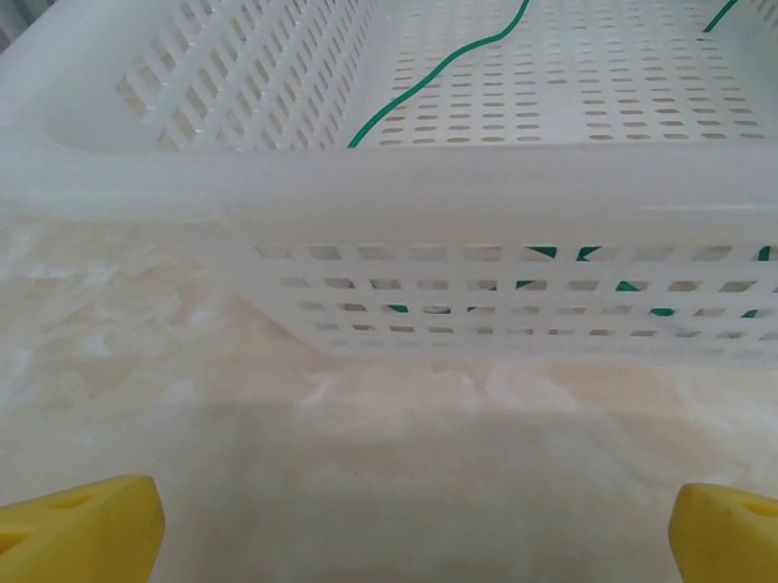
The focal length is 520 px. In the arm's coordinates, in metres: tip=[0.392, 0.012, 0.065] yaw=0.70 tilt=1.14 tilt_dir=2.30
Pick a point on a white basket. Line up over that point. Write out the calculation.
White basket: pixel (444, 238)
Where the gripper would land: (426, 576)
Gap right in the image ≈ 0.006 m
Gap up in the image ≈ 0.021 m
Image right, in the arm's axes = (cos(yaw), sin(yaw)) = (cos(0.70), sin(0.70)) = (0.765, 0.644)
Image up, in the arm's axes = (-sin(yaw), cos(yaw)) = (-0.644, 0.765)
Move = gap right × image right + gap up × image up = 0.006 × (0.765, 0.644) + 0.021 × (-0.644, 0.765) = (-0.009, 0.020) m
Goal = tip + move = (0.392, 0.012) + (-0.009, 0.020) = (0.383, 0.032) m
Distance to move = √((-0.009)² + 0.020²) = 0.022 m
Lined up to begin with (within 0.02 m)? 0.022 ≥ 0.02, so no
